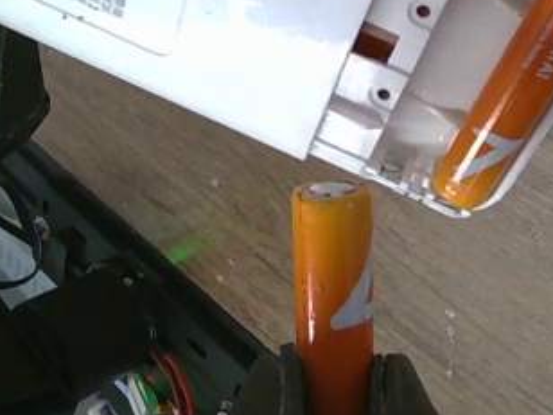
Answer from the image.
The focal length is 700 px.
How much more distant from the viewpoint is pixel x=196, y=238 than pixel x=259, y=374?
roughly 11.9 inches
How far does the camera sit from pixel x=131, y=367?
roughly 16.4 inches
How far off is pixel x=248, y=349 from whoever took this picture?
roughly 15.2 inches
